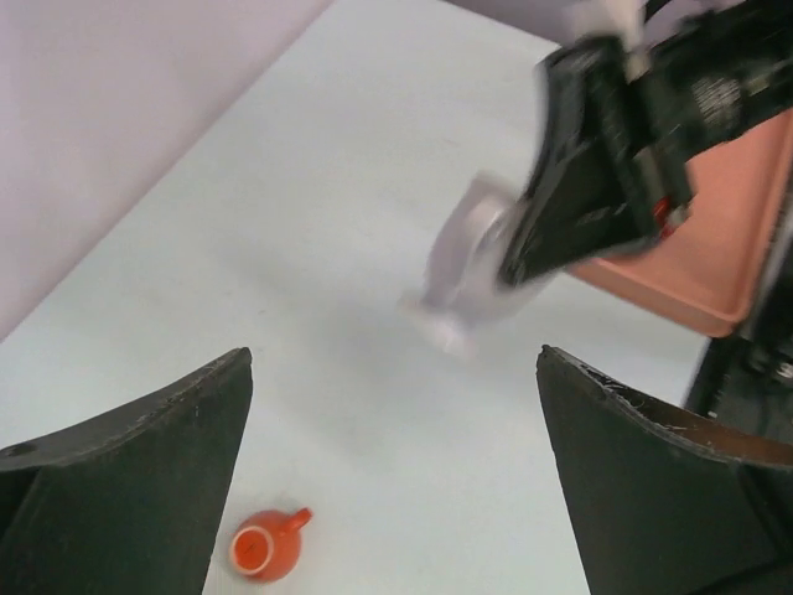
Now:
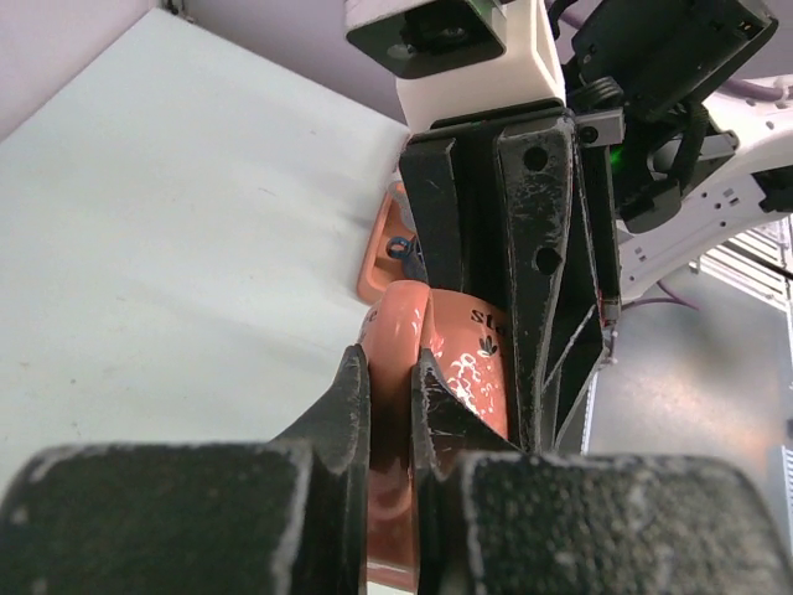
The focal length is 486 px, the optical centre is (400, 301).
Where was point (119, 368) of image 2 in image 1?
[298, 304]
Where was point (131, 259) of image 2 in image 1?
[319, 206]
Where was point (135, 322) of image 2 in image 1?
[316, 264]
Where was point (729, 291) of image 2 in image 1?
out of view
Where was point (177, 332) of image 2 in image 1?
[351, 276]
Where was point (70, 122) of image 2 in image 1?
[282, 84]
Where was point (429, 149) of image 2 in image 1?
moved
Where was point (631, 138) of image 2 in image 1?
out of view
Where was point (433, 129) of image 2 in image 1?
moved
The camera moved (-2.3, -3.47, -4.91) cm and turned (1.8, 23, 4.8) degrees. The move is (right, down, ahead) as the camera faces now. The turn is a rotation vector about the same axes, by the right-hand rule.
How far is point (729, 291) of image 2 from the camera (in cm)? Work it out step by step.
Match in image 1: out of view, so can't triangulate
Estimated depth ≈ 86.9 cm
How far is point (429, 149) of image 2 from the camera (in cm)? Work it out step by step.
Match in image 1: it moved, so can't triangulate
Estimated depth ≈ 17.0 cm
